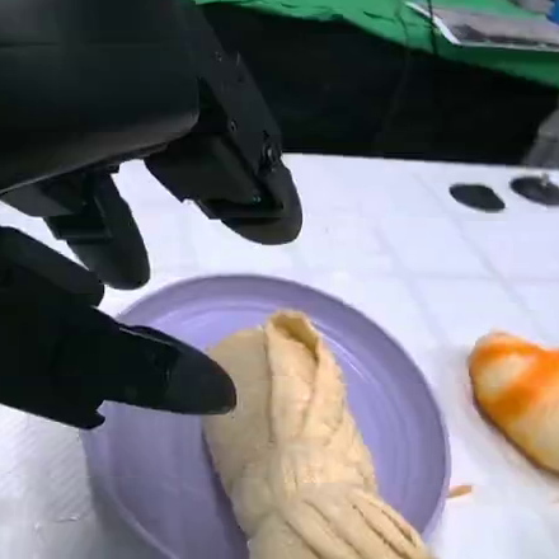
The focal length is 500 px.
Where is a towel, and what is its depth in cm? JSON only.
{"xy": [309, 451], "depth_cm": 19.5}
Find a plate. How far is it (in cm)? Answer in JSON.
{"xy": [405, 394], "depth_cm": 29.8}
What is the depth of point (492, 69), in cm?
74.9
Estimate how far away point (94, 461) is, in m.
0.255
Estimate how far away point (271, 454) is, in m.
0.201
